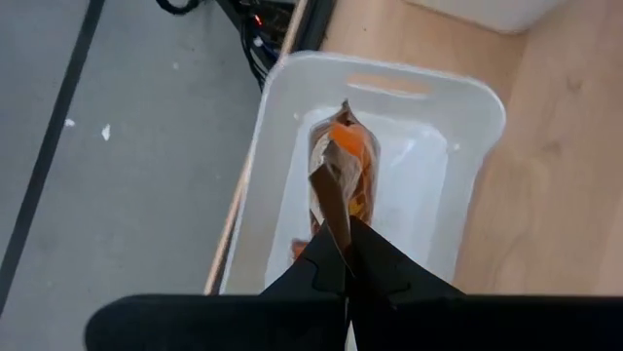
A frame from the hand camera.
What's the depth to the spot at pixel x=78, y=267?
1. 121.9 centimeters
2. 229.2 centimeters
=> 1. 121.9 centimeters
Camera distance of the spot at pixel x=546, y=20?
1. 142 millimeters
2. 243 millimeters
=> 2. 243 millimeters
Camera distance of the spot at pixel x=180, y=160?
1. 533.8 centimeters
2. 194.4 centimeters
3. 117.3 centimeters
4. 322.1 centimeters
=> 3. 117.3 centimeters
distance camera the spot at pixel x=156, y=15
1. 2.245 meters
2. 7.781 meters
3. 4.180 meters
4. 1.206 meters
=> 4. 1.206 meters
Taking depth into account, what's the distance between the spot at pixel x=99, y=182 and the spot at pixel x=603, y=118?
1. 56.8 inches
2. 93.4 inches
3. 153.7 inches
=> 1. 56.8 inches
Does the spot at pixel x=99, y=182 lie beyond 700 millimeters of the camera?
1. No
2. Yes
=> 2. Yes
